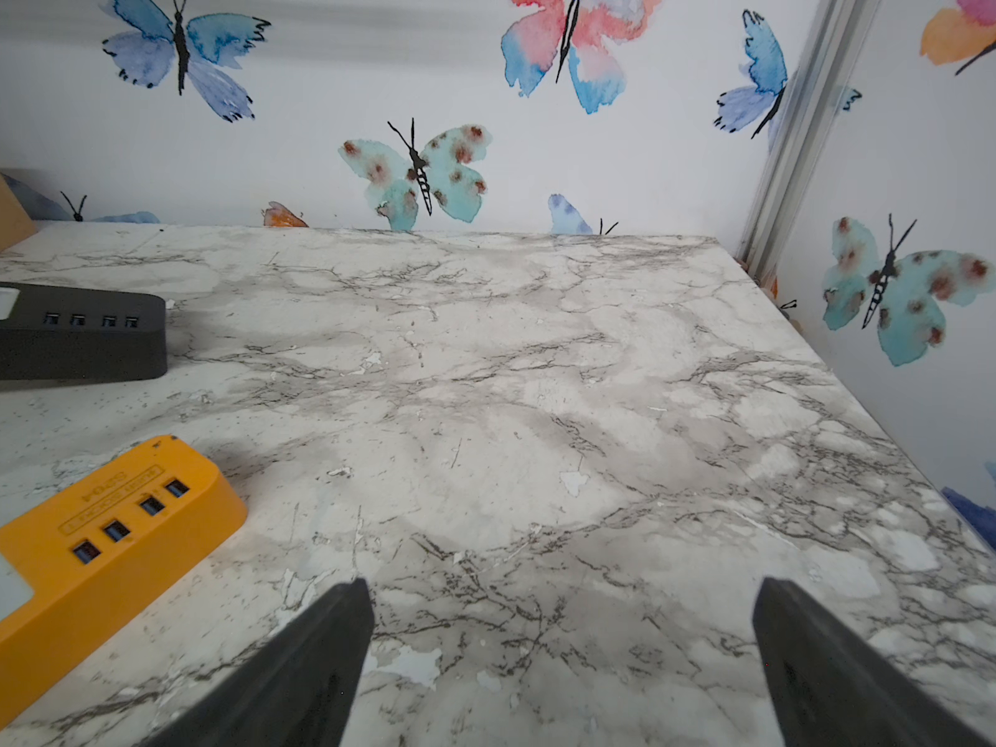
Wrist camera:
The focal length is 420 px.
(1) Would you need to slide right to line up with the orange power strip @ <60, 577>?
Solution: nope
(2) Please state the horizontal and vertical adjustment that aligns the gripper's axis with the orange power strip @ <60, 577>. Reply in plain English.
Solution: In the gripper's own frame, pointing the fingers straight at the orange power strip @ <60, 577> calls for a shift of 17.8 centimeters to the left and 4.2 centimeters down.
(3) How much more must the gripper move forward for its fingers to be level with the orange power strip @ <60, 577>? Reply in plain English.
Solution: The orange power strip @ <60, 577> is 4.0 centimeters ahead.
